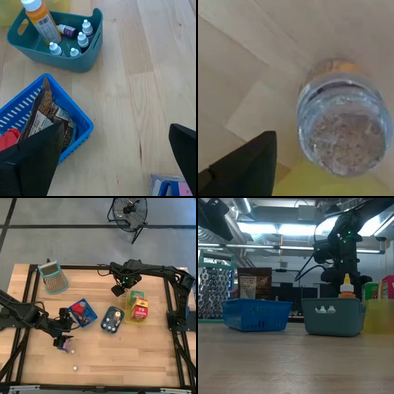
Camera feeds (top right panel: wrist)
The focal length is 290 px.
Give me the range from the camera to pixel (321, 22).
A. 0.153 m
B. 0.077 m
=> A. 0.153 m
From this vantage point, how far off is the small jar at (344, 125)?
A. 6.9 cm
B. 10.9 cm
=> B. 10.9 cm
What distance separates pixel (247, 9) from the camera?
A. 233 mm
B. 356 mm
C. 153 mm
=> C. 153 mm
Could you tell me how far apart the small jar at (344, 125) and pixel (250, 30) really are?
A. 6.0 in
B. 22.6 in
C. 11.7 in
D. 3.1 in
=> D. 3.1 in
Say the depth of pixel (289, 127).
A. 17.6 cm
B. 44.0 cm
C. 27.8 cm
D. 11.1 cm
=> A. 17.6 cm
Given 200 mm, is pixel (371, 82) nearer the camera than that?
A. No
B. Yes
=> B. Yes
